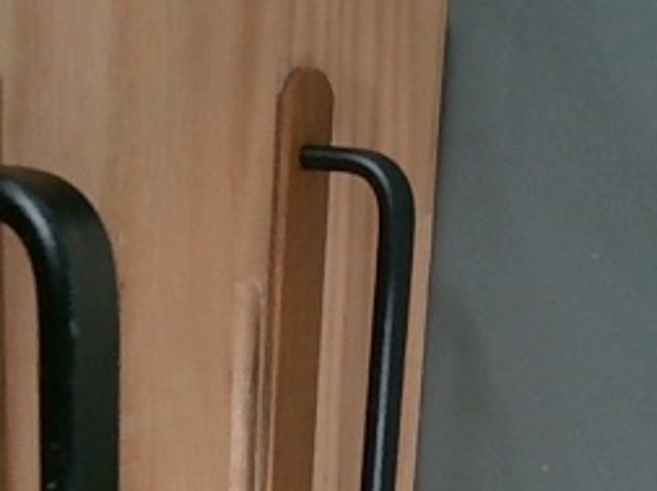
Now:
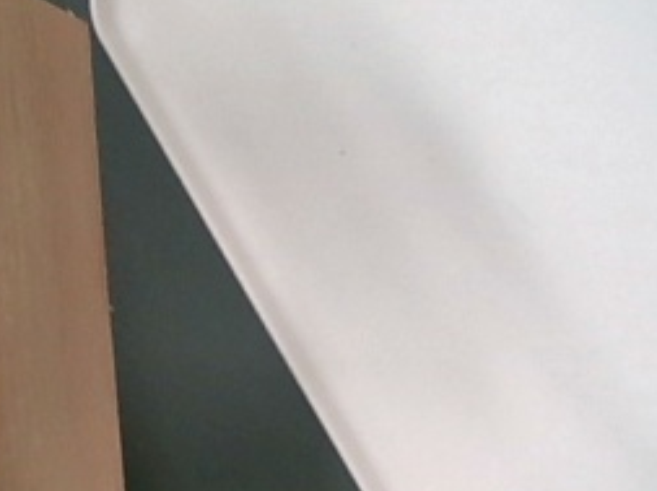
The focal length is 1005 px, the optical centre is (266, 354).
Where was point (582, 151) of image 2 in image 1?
out of view
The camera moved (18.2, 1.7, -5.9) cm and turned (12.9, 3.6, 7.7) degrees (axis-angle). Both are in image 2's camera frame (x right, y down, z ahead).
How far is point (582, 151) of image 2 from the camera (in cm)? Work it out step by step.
Match in image 1: out of view, so can't triangulate
Depth: about 35.9 cm
